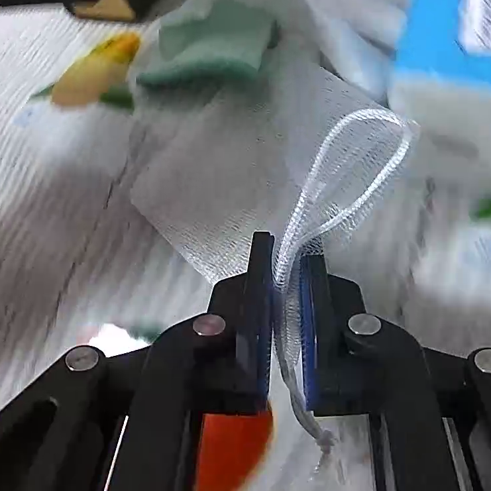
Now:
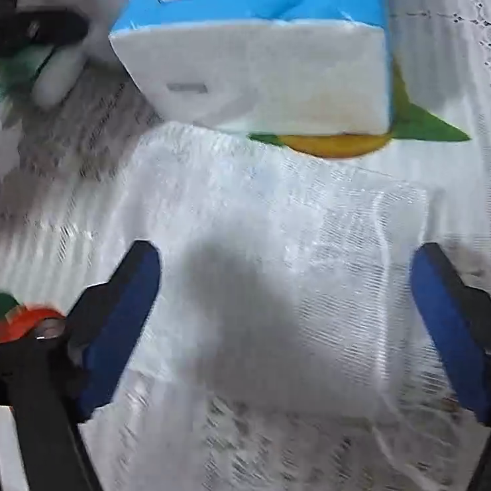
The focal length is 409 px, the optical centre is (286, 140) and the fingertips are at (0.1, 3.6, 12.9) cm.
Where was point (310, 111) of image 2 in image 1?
out of view
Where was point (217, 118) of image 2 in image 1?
[465, 177]
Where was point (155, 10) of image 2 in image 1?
[458, 60]
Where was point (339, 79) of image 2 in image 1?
out of view
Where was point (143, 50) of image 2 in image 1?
[439, 103]
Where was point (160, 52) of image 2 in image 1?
[455, 110]
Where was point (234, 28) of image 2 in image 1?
out of view
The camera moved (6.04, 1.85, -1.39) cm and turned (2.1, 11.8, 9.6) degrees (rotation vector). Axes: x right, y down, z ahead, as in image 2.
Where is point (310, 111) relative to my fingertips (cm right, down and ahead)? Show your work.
Same point in image 1: out of view, so can't triangulate
Depth by eye ~ 14.0 cm
Right of the camera = (x - centre x) * depth / focal length = (310 - 286) * 14.0 / 409 = 0.8 cm
Down from the camera = (y - centre y) * depth / focal length = (111 - 140) * 14.0 / 409 = -1.0 cm
From the fingertips = (right, down, depth) - fingertips = (0.8, -1.0, 14.0) - (0.1, 3.6, 12.9) = (0.7, -4.6, 1.1) cm
Is that point where the fingertips would close? no
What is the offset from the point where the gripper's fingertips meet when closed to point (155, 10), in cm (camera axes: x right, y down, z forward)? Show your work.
Same point in image 1: (458, 60)
Lens distortion: too large to triangulate
Depth by eye ~ 11.9 cm
Right of the camera ~ -4.1 cm
Down from the camera ~ -4.0 cm
From the fingertips = (right, down, depth) - fingertips = (-4.1, -4.0, 11.9) - (0.1, 3.6, 12.9) = (-4.2, -7.6, -1.0) cm
Is that point where the fingertips would close? no
